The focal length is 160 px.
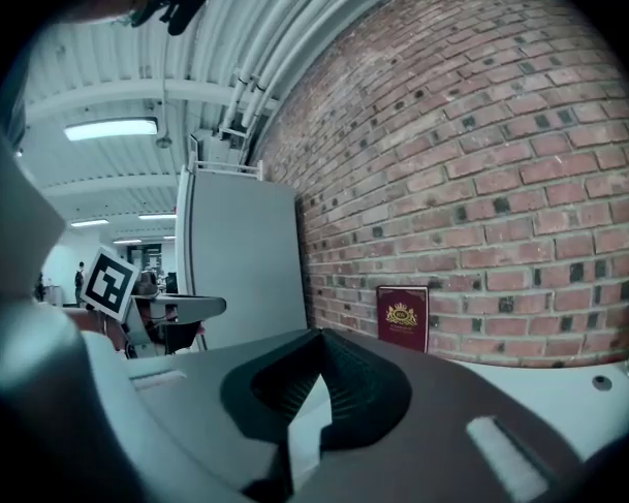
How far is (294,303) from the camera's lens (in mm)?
747

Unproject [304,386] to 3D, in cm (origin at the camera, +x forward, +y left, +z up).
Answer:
(8.3, 0.8, -8.8)

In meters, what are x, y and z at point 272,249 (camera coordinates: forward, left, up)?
(0.710, 0.196, 0.010)

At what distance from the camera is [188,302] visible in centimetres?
16.3

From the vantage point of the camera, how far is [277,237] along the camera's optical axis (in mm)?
732

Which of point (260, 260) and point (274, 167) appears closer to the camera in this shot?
point (260, 260)

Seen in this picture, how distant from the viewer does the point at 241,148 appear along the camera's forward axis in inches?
64.42

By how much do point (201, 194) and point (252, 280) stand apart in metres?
0.417

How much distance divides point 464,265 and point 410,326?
21.6 centimetres

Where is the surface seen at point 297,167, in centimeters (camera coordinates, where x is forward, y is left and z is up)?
(90.0, 10.6, 52.0)

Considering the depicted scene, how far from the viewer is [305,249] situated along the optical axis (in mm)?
875

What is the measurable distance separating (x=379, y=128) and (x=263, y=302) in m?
0.829

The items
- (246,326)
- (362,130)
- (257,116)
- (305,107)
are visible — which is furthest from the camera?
(257,116)

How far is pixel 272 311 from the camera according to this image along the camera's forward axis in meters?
0.672

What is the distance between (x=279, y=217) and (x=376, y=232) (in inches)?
18.45

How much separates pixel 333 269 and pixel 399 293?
1.111 ft

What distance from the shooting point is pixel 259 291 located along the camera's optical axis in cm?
65.2

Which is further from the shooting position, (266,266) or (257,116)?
(257,116)

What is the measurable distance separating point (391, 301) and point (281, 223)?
590 millimetres

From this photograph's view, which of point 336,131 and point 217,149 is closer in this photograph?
point 336,131

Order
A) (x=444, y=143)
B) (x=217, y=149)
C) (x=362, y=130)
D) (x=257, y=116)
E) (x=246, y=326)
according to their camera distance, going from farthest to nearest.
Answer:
1. (x=217, y=149)
2. (x=257, y=116)
3. (x=246, y=326)
4. (x=362, y=130)
5. (x=444, y=143)

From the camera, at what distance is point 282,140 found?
108.4 cm

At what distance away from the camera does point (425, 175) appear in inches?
13.82
